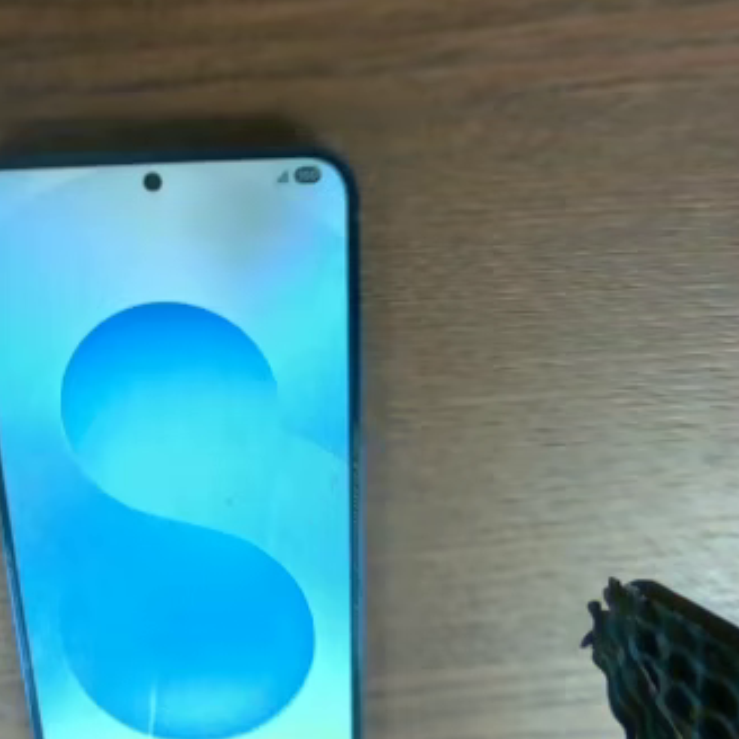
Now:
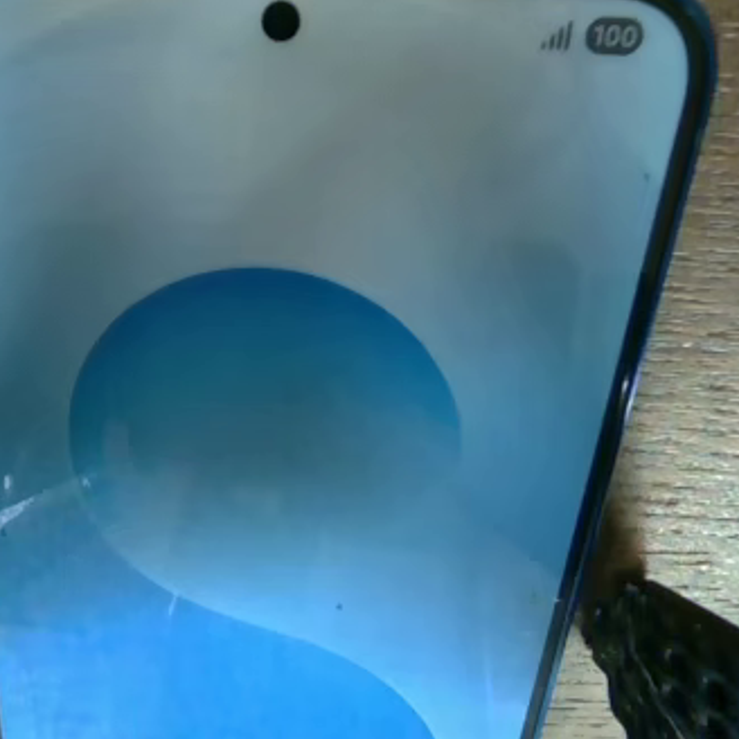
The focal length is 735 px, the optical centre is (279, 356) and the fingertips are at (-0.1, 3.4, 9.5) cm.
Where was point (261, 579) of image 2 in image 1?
[179, 492]
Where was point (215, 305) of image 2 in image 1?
[137, 329]
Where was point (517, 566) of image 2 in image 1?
[324, 461]
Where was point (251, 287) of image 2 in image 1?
[155, 318]
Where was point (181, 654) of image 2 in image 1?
[138, 552]
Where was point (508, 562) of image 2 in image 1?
[319, 460]
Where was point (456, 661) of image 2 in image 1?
[303, 531]
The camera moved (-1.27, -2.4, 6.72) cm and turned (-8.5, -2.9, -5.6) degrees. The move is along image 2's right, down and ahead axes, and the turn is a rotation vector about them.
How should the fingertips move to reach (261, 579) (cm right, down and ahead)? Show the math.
Same point in image 1: (179, 492)
Lens distortion: small
With the camera's turn undone = (179, 492) rotated by (8.5, 2.9, 5.6) degrees = (211, 373)
Shift in y = 373 - 579 = -206 px
Pixels from centre = 373 - 356 = 17 px
Depth = (focal length * move down - pixels from centre * move ahead) / shift = (735 * (-2.4) - 17 * 6.72) / (-206) = (-1764 - 114.24) / (-206) = -1878.24 / (-206) = 9.1 cm
Right of the camera = (x - centre x) * depth / focal length = (261 - 279) * 9.1 / 735 = -0.2 cm
Down from the camera = (y - centre y) * depth / focal length = (579 - 356) * 9.1 / 735 = 2.8 cm
From the fingertips = (right, down, depth) - fingertips = (-0.2, 2.8, 9.1) - (-0.1, 3.4, 9.5) = (-0.1, -0.6, -0.4) cm
If I closed now, would that point be between the fingertips? yes
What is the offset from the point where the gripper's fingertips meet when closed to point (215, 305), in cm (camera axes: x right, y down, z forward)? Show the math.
Same point in image 1: (137, 329)
Lens distortion: small
With the camera's turn undone = (137, 329) rotated by (8.5, 2.9, 5.6) degrees = (182, 207)
Shift in y = 207 - 305 = -98 px
Pixels from centre = 207 - 356 = -149 px
Depth = (focal length * move down - pixels from centre * move ahead) / shift = (735 * (-2.4) - (-149) * 6.72) / (-98) = (-1764 - (-1001.28)) / (-98) = -762.72 / (-98) = 7.8 cm
Right of the camera = (x - centre x) * depth / focal length = (215 - 279) * 7.8 / 735 = -0.7 cm
Down from the camera = (y - centre y) * depth / focal length = (305 - 356) * 7.8 / 735 = -0.5 cm
From the fingertips = (right, down, depth) - fingertips = (-0.7, -0.5, 7.8) - (-0.1, 3.4, 9.5) = (-0.6, -3.9, -1.7) cm
If I closed now, would that point be between the fingertips? no
